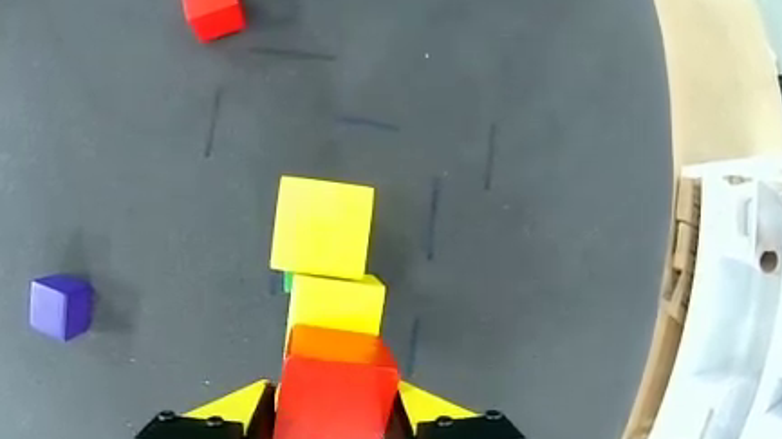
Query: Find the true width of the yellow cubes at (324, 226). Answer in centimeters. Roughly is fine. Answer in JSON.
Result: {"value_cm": 3}
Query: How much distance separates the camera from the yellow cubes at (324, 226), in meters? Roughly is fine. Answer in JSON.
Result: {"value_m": 0.12}
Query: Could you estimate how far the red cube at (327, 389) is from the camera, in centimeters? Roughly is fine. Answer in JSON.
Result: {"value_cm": 9}
